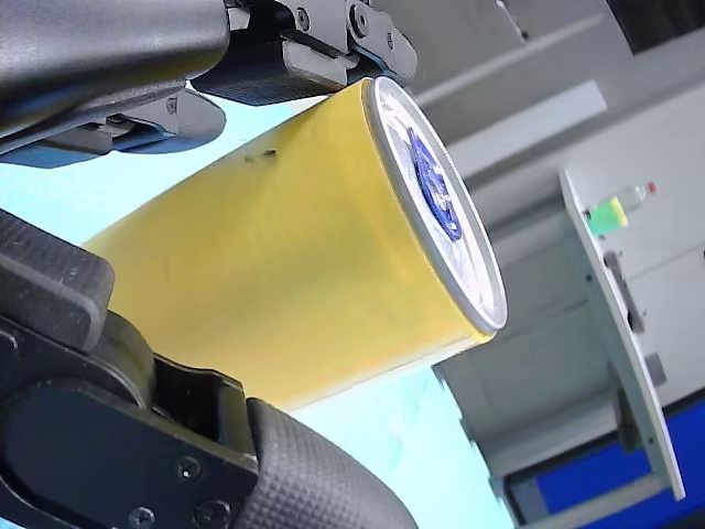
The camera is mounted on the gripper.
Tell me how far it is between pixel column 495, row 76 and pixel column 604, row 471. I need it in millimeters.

1374 millimeters

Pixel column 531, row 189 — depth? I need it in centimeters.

219.0 centimeters

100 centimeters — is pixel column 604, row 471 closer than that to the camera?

Nope

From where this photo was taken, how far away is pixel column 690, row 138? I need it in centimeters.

194.1 centimeters

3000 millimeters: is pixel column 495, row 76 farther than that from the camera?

Nope

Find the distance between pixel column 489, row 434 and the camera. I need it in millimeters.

2337 millimeters

